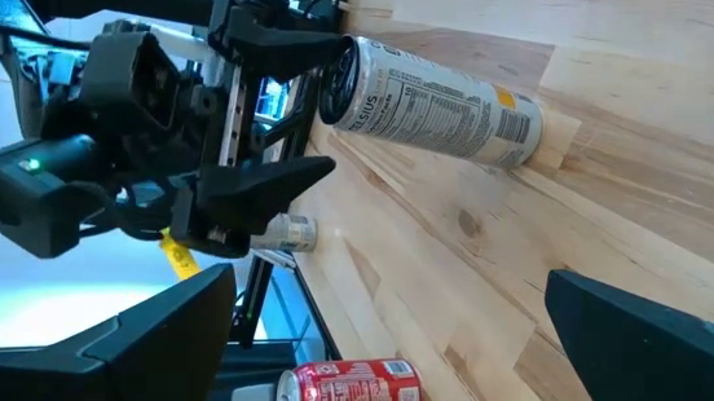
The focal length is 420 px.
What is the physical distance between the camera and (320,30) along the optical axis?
2.269 feet

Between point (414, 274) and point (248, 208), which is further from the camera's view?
point (414, 274)

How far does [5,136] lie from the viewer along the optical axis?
272.3 cm

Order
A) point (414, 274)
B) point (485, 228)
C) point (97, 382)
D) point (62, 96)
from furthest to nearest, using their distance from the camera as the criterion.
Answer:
point (414, 274) → point (485, 228) → point (62, 96) → point (97, 382)

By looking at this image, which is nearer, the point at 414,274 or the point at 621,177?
the point at 621,177

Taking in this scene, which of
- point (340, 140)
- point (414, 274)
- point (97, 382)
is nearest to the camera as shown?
point (97, 382)

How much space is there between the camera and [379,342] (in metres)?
0.463

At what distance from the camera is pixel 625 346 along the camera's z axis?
0.262 feet

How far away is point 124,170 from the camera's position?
29.9cm

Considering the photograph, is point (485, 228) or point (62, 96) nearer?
point (62, 96)

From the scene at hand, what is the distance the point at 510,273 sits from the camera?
0.316 meters

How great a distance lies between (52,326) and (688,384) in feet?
11.563

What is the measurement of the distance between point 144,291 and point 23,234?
327.3 cm

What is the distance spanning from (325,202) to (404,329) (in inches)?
10.94

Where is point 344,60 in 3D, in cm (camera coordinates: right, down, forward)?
(-0.7, -8.5, 25.8)

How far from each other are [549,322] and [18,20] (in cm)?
49.7

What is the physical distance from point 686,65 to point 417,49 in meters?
0.288

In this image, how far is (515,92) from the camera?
1.105 ft

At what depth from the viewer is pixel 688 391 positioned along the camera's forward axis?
6.7cm

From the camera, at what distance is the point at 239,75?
302mm

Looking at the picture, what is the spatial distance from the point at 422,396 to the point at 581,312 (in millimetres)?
331

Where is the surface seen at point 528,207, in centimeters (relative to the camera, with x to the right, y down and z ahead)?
(12.8, 0.5, 31.0)

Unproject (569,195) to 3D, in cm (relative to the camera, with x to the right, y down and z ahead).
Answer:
(14.4, -0.3, 28.1)
